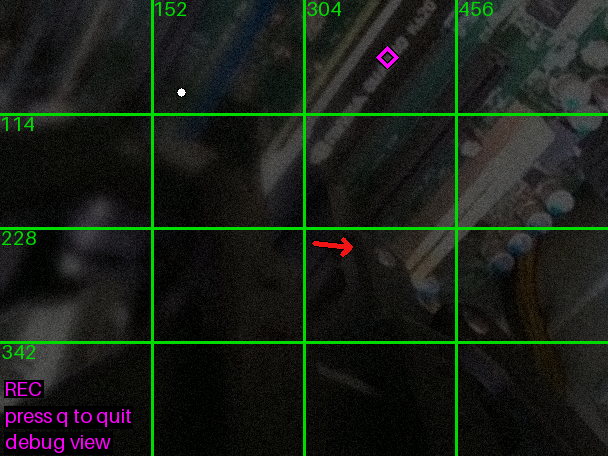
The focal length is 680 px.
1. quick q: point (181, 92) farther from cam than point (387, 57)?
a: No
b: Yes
b
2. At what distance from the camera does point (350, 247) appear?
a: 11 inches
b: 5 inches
b
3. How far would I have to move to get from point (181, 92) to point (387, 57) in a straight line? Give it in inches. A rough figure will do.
3 inches.
